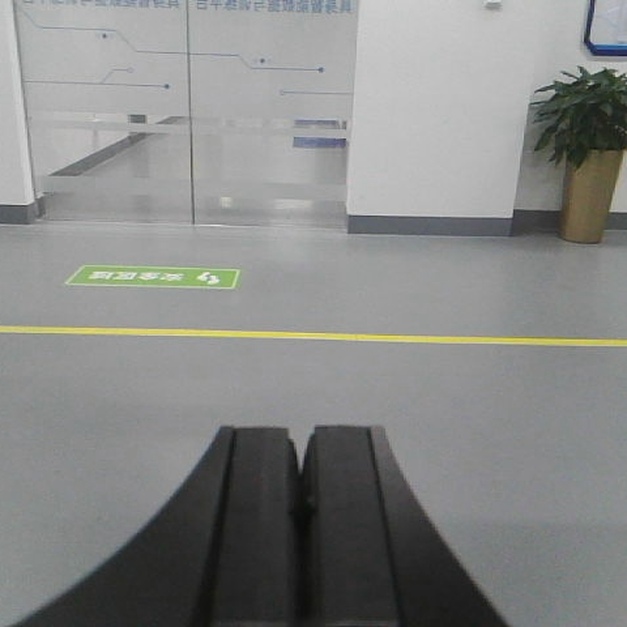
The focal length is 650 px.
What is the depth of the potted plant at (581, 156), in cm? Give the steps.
Actual span ≈ 81.8 cm
Edges: (560, 219), (612, 70)
Span in the image = √((612 − 560)² + (219 − 70)²) = 158 px
Depth = focal length × actual span / span in the image = 650 × 81.8 / 158 = 336.5 cm
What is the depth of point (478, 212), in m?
3.657
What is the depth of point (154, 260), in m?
3.166
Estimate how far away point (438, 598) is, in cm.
9.5
